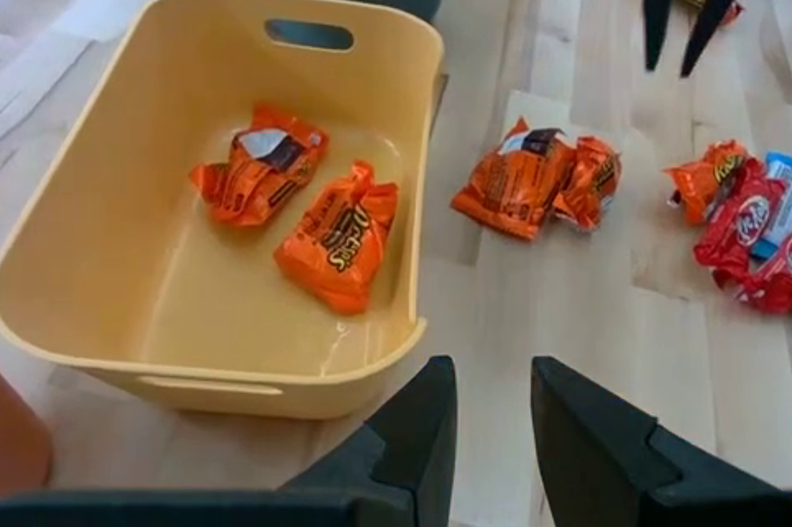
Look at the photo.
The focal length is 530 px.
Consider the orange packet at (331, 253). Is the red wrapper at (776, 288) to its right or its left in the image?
right
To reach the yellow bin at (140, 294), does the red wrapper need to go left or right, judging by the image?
left
